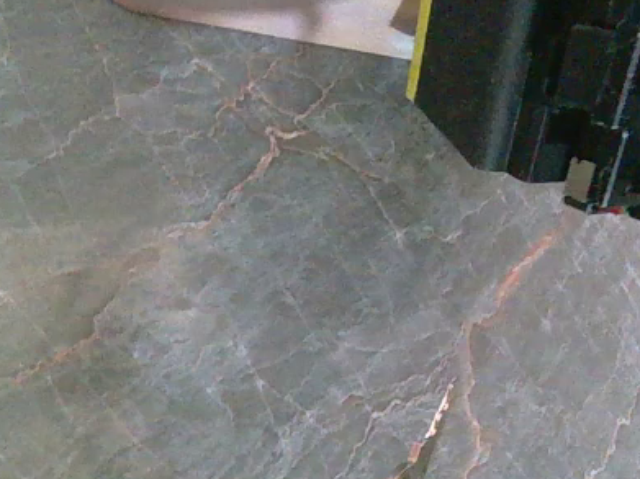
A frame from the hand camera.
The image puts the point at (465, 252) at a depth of 23.5 cm.
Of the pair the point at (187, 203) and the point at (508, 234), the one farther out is the point at (508, 234).
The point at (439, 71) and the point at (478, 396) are 10.9 cm apart.
